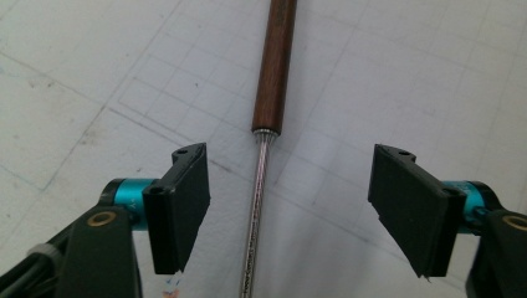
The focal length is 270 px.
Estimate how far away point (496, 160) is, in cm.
14.8
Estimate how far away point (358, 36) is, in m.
0.179
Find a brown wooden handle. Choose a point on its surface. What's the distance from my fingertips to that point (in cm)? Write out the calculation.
Where the fingertips would meet: pixel (286, 166), depth ≈ 11.4 cm
Brown wooden handle: pixel (270, 104), depth ≈ 15.2 cm
Forward = object depth - fingertip depth = 15.2 - 11.4 = 3.8 cm
Right of the fingertips ≈ -0.6 cm
Down from the fingertips ≈ -3.2 cm
Straight-line distance = √(forward² + right² + down²) = √(3.8² + (-0.6)² + (-3.2)²) = 5.0 cm
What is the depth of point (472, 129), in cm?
15.4
